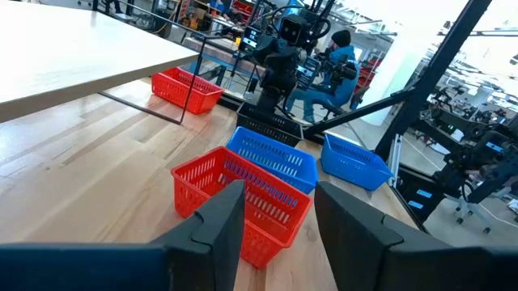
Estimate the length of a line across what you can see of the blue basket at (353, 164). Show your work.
True span ~ 15.9 cm
Opposite edges: (322, 151), (388, 178)
Span in the image = sqrt((388 - 322)**2 + (178 - 151)**2) = 71 px
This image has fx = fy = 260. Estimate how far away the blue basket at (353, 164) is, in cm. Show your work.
Depth = focal length * true span / span in the image = 260 * 15.9 / 71 = 58.2 cm
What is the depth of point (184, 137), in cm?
50.0
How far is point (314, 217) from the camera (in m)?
0.427
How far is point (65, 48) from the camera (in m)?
0.248
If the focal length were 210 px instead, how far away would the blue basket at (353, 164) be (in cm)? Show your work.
Depth = focal length * true span / span in the image = 210 * 15.9 / 71 = 47.0 cm
